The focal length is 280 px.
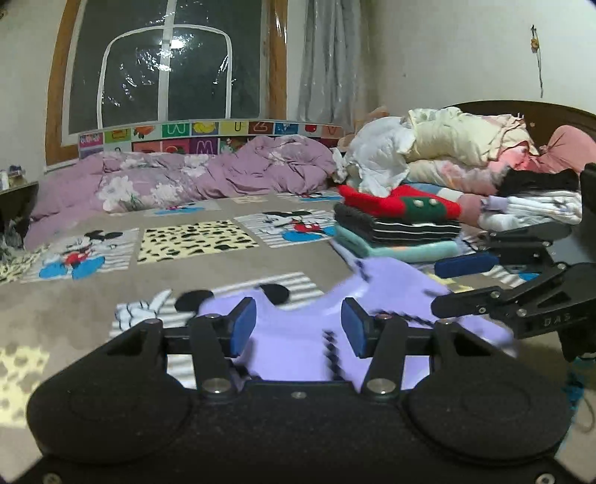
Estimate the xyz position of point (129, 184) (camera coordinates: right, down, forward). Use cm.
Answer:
(-76.2, -24.9, 106.3)

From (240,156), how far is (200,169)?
12.35 inches

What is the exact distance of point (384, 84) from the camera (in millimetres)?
1778

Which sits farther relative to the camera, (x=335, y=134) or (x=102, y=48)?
(x=335, y=134)

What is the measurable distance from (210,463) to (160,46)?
6.089 feet

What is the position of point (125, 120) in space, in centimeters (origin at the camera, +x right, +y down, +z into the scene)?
(-99.6, -68.7, 125.6)

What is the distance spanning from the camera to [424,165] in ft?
3.08

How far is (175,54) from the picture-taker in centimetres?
126.4

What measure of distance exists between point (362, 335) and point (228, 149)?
1648mm

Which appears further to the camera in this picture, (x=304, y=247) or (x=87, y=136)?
(x=87, y=136)

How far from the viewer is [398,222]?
0.44 m

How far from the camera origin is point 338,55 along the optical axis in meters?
1.64

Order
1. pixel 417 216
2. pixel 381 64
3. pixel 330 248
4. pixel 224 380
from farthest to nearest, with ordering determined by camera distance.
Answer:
pixel 381 64 > pixel 330 248 > pixel 417 216 > pixel 224 380

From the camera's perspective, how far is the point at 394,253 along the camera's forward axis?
1.462 feet

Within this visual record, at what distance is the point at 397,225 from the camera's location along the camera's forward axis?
434 mm

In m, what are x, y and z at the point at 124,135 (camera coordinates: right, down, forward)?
(-0.981, -0.590, 1.256)

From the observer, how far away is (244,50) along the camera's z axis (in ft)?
4.81

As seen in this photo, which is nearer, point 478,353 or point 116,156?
point 478,353

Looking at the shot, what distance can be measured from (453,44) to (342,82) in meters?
0.83

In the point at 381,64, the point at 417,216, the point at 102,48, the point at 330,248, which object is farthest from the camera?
the point at 381,64

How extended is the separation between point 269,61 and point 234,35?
0.32m

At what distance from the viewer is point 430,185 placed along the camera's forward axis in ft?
3.00

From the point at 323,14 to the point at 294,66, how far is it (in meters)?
0.49
